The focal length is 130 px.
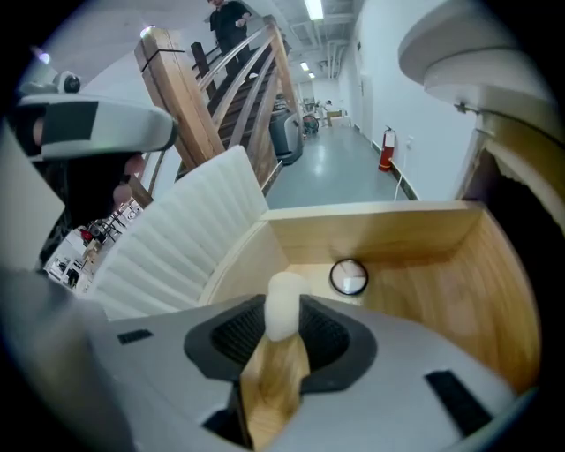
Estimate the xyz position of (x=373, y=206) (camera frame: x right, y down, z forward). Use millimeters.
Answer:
(85, -20, 112)

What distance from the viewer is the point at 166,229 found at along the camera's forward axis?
0.071 meters

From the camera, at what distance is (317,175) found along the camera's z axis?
4.711ft

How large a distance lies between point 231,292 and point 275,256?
0.070 metres

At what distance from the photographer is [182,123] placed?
373 mm

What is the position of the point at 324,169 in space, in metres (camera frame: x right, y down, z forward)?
(0.480, -0.681, 1.482)

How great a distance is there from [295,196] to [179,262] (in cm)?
122.9

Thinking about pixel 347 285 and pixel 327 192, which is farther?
pixel 327 192

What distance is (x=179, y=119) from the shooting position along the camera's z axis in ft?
1.181

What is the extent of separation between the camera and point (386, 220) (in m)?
0.110

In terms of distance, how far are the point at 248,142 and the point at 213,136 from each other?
678 millimetres

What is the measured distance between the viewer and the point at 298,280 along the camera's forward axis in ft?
0.387

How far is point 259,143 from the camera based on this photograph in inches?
45.10

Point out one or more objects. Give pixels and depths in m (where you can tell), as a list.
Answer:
- small round compact (349, 275): 0.157 m
- wooden-handled brush (275, 372)
- drawer floor (425, 283)

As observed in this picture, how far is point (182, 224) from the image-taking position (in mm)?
80

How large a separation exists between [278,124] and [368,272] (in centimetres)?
175.0

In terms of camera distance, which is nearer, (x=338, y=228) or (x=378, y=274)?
(x=338, y=228)

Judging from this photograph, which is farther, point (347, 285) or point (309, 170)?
point (309, 170)
